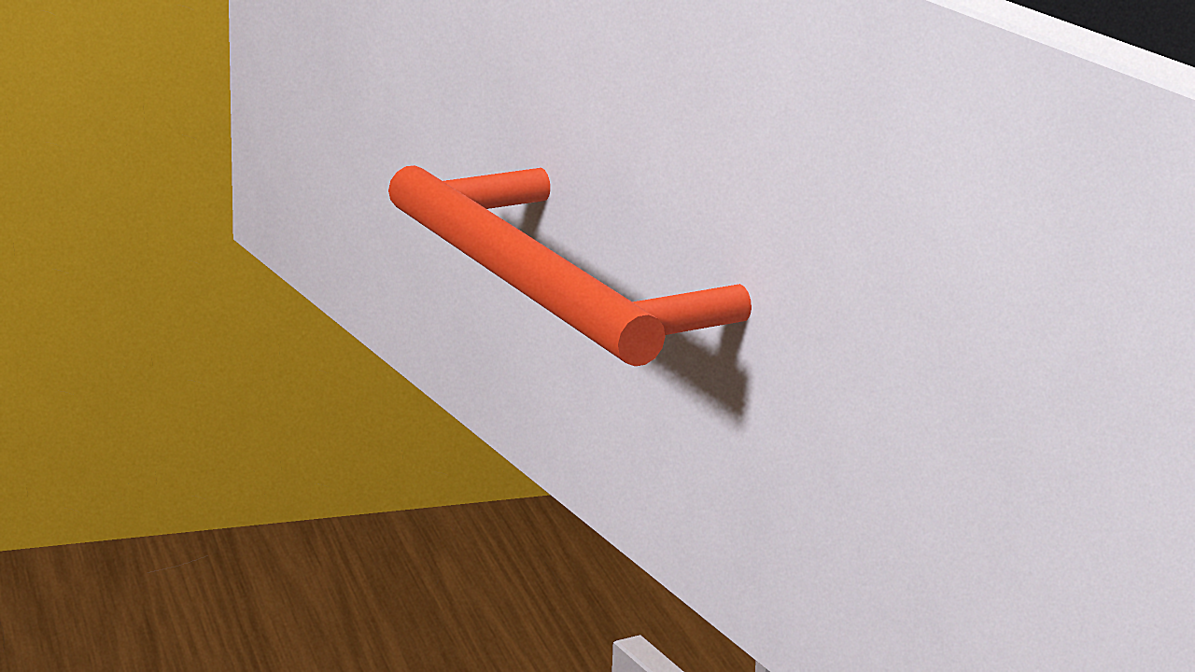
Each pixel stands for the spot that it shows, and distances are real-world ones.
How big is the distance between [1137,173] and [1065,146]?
0.059 ft

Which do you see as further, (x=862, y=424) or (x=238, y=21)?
(x=238, y=21)

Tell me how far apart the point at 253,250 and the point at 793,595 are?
296 millimetres

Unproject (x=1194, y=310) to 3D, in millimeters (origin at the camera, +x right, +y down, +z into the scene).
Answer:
(95, -4, 391)

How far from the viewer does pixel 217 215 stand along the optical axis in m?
1.279

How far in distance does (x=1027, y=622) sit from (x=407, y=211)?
0.191m

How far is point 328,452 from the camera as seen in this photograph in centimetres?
134.8

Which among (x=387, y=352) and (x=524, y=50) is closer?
(x=524, y=50)

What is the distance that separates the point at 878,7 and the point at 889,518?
0.099 meters

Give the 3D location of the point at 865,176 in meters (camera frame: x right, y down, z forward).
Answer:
(0.051, -0.030, 0.464)

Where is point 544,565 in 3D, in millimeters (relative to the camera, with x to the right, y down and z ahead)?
(-28, 123, 1318)

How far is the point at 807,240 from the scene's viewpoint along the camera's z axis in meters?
0.485

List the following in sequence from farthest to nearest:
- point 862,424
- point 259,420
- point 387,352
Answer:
point 259,420 → point 387,352 → point 862,424

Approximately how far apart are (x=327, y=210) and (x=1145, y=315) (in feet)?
1.122

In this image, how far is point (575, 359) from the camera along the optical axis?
0.579 m

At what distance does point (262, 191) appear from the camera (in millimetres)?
740

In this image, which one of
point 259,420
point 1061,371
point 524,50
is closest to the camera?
point 1061,371

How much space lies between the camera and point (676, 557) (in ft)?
1.807

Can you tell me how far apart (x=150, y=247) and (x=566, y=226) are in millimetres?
738

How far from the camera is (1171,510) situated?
0.403 metres

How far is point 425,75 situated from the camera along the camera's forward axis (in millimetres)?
627

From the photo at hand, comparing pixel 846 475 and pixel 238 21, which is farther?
pixel 238 21

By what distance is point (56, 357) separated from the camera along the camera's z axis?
1281 mm
